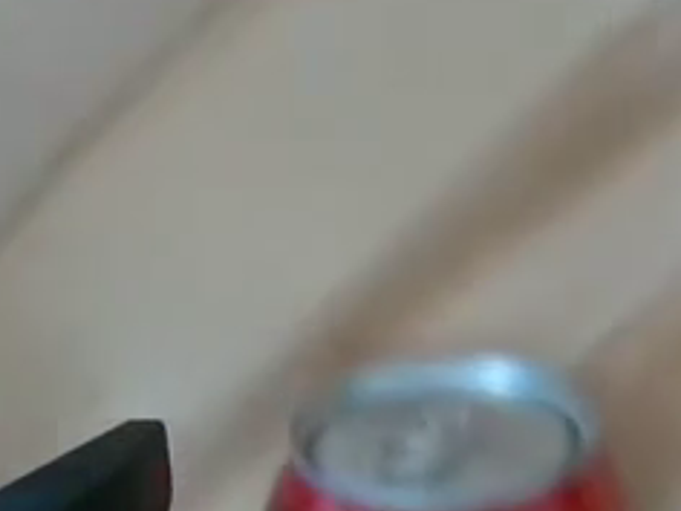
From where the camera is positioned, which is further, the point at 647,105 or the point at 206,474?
the point at 206,474

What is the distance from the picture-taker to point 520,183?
0.184 m

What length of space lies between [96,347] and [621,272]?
11.1cm

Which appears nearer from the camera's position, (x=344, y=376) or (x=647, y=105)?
(x=647, y=105)

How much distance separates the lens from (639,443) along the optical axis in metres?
0.198

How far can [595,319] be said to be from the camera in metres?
0.191

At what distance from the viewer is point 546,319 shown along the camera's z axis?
192mm

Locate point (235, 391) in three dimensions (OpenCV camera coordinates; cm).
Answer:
(-2.2, 2.9, 20.2)

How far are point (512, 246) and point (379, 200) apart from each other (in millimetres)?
28

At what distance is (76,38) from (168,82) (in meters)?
0.019

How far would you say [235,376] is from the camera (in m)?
0.201

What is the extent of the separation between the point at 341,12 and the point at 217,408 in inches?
3.42

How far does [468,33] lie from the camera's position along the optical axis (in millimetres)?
176

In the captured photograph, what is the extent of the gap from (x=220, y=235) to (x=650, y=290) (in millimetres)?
88

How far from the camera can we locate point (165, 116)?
18.6 centimetres

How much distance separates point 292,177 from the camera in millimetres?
187

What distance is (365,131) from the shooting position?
0.183 meters

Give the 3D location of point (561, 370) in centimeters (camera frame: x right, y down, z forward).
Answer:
(4.7, 2.4, 19.4)

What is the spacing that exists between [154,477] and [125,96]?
10.1cm

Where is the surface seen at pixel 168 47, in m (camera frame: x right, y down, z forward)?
(-0.032, -0.039, 0.182)
